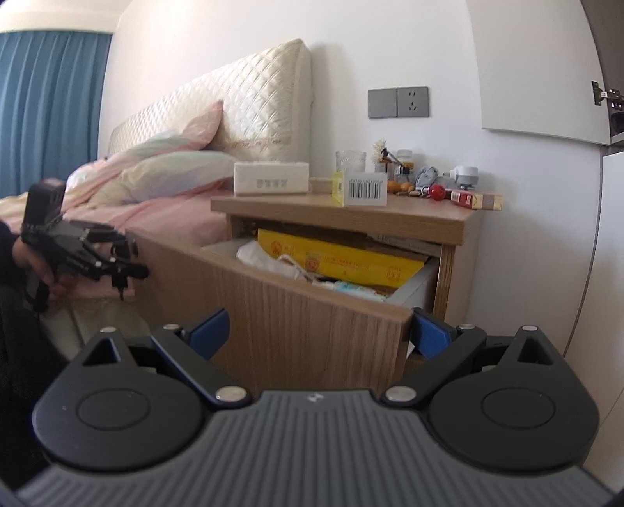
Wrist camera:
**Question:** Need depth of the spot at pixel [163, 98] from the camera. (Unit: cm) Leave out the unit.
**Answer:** 114.1

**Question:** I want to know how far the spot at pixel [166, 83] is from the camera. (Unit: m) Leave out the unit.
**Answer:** 1.296

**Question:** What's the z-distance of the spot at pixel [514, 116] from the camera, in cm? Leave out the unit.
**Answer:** 51.0

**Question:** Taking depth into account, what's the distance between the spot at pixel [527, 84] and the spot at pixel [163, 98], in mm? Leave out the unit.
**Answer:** 1443

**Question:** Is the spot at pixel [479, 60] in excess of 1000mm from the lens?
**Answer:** No.

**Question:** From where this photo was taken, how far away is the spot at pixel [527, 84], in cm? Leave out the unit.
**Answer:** 46.6

